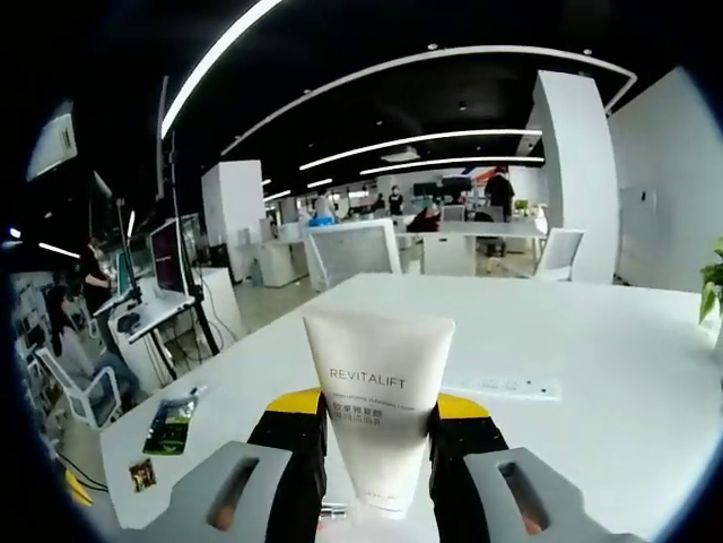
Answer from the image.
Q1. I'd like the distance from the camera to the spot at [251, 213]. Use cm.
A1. 402 cm

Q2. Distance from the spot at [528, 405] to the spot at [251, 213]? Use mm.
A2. 4840 mm

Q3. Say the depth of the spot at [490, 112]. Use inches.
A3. 117 in

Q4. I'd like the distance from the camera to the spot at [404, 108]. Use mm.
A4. 3021 mm

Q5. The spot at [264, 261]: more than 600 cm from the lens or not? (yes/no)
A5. no

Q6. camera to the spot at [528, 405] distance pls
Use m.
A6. 0.27 m

